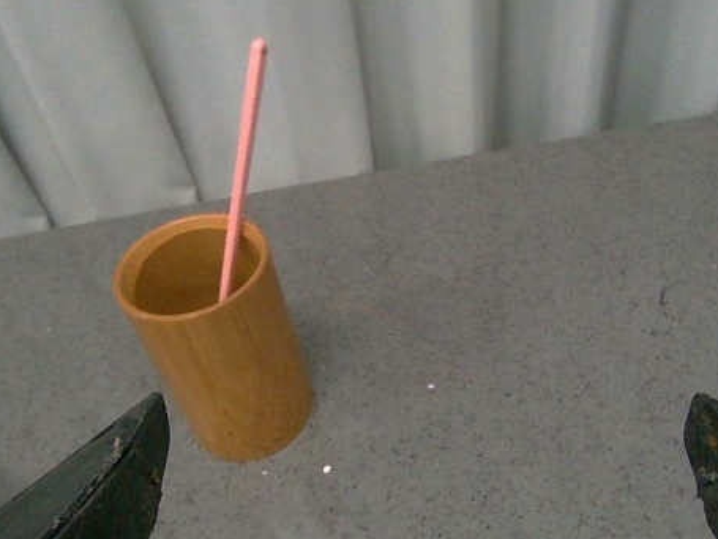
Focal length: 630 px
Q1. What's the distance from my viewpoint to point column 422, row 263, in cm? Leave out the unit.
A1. 49.3

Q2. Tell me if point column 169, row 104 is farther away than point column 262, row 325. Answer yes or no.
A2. yes

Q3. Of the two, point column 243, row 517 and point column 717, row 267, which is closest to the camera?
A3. point column 243, row 517

